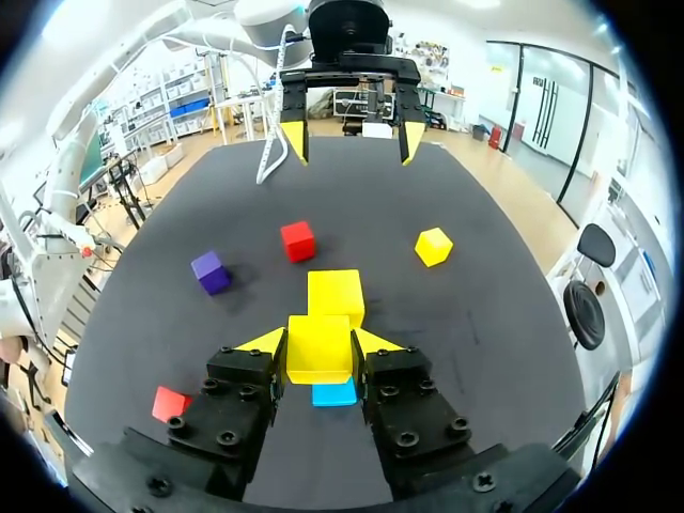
Checking: how far is the surface at x=195, y=299 from the held yellow cube at x=319, y=346? Tell me briefly. Answer: Approximately 7.5 inches.
Checking: how far is the surface at x=175, y=110 from the surface at x=494, y=352? Tell me briefly. Answer: Approximately 196.0 inches.
Checking: how far is the surface at x=217, y=230 from the surface at x=154, y=325? Tell me briefly. Answer: Approximately 6.3 inches.
Checking: how far is the surface at x=142, y=246 from the surface at x=215, y=123? Tell me briefly. Answer: Approximately 158.9 inches.
Guess how far the surface at x=175, y=110 is from the lens. Tell me briefly. Answer: Roughly 117.0 inches.
